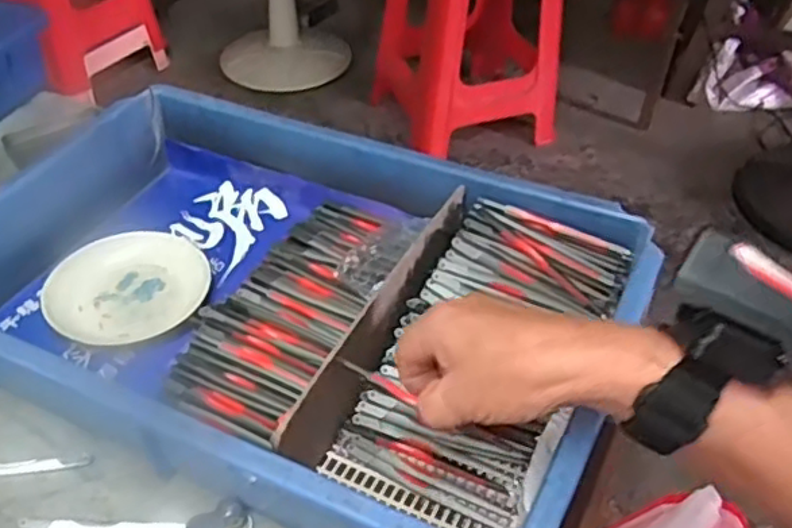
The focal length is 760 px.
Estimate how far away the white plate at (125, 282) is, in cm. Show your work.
Opposite edges: (40, 310), (211, 267)
Physical size ≈ 13.1 cm
Size in pixels = sqrt((211 - 40)^2 + (310 - 267)^2) = 176 px
Depth = focal length * physical size / size in pixels = 760 * 13.1 / 176 = 56.6 cm
